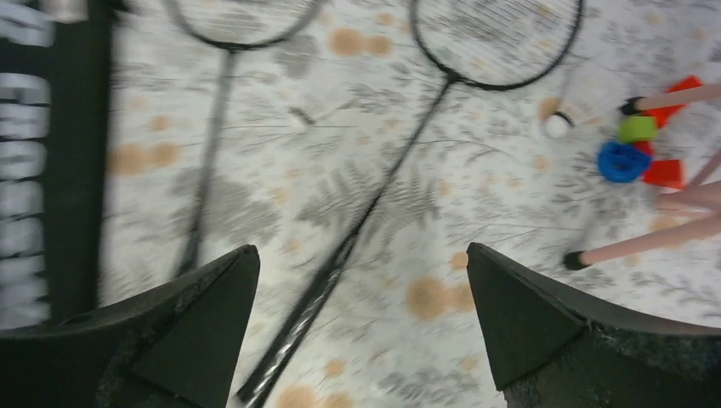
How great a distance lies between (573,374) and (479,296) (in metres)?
0.06

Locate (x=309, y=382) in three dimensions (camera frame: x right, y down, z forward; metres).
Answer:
(-0.055, 0.176, 0.370)

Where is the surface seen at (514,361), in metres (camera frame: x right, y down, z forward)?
(0.043, 0.044, 0.103)

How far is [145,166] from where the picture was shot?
16.08 inches

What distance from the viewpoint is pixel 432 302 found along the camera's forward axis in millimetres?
387

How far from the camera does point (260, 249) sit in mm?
394

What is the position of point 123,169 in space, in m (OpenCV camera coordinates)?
(-0.269, -0.043, 0.407)

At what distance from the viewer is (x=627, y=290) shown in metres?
0.39

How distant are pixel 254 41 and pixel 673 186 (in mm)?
513

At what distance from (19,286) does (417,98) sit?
1.549 ft

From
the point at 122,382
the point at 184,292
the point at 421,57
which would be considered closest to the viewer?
the point at 122,382

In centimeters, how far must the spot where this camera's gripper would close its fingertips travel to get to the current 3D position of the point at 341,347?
26.0

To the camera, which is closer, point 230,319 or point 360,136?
point 230,319

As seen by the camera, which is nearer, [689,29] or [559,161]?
[559,161]

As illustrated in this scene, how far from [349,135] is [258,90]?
0.397 ft

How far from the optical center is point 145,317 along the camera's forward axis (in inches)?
3.02

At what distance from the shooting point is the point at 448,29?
445 millimetres

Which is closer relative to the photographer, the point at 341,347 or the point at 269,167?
the point at 341,347

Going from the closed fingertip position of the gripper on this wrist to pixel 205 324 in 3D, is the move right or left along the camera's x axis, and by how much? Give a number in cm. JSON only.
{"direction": "left", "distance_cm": 4.3}

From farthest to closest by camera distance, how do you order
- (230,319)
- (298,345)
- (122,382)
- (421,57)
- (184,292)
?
(421,57) > (298,345) > (230,319) > (184,292) > (122,382)

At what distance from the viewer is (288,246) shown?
39.5cm

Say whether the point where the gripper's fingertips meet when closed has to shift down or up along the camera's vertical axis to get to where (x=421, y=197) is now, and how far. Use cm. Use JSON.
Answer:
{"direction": "up", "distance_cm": 3.0}

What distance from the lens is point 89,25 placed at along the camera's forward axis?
420mm

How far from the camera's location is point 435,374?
0.37 meters

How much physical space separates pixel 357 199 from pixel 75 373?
0.35 metres

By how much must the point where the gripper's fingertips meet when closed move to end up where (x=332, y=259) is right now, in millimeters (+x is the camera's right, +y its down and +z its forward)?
(-32, 36, 242)

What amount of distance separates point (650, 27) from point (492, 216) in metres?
0.32
